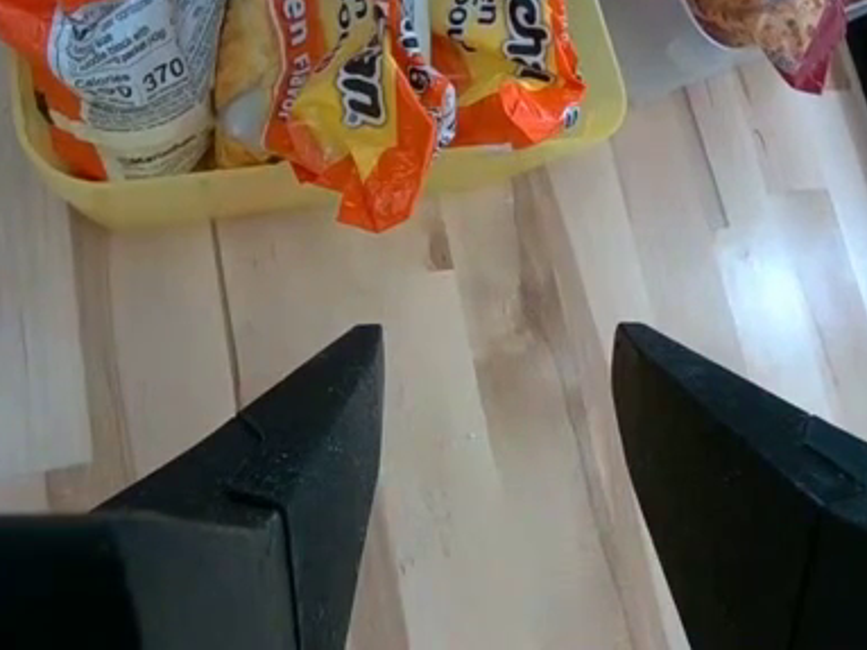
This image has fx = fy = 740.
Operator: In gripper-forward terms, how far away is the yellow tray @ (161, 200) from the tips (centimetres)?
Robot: 10.9
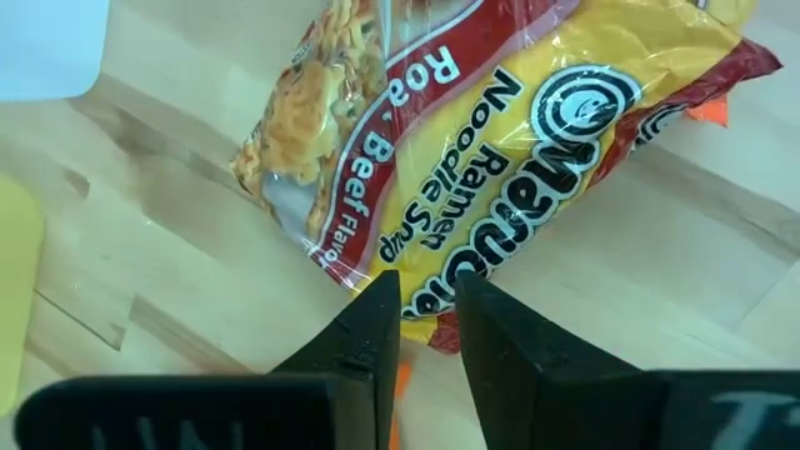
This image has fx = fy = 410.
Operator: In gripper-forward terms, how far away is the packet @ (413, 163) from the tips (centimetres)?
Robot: 2.4
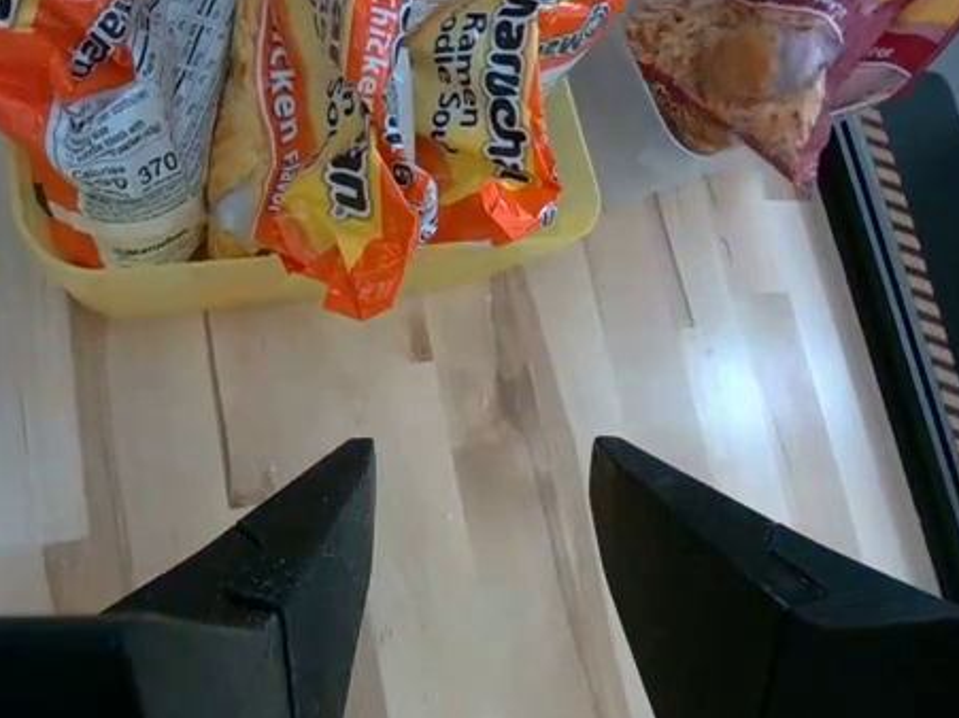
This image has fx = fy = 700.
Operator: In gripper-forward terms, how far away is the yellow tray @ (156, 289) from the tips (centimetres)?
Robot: 9.9
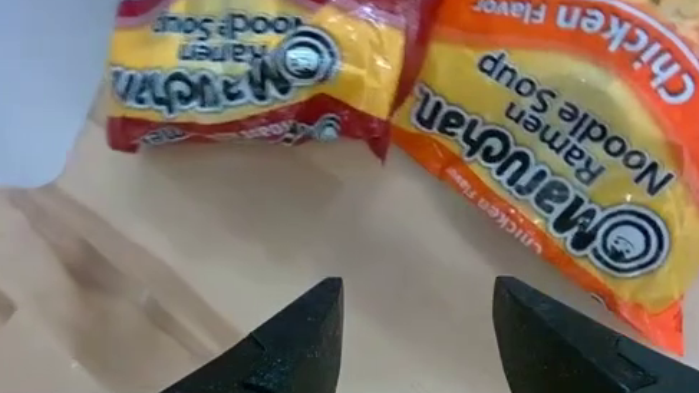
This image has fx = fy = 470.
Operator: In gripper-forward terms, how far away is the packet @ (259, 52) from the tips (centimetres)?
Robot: 6.8
